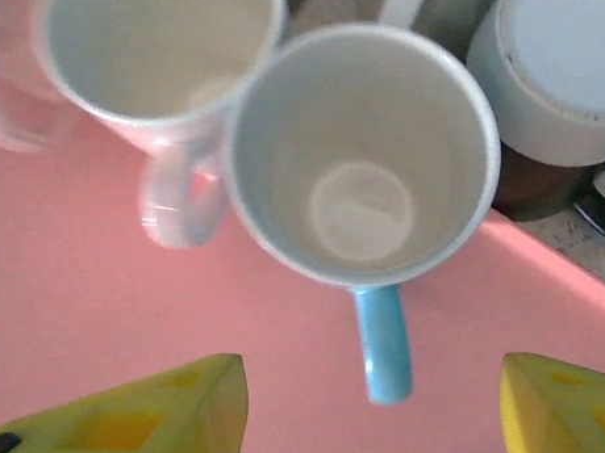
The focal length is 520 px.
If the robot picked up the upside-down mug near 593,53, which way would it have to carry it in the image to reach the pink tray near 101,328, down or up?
Down.
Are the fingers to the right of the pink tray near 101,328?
Yes.
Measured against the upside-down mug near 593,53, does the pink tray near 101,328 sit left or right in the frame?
Left.
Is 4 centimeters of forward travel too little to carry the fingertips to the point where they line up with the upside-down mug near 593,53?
Yes.
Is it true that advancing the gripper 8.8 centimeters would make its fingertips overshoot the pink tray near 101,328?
No.
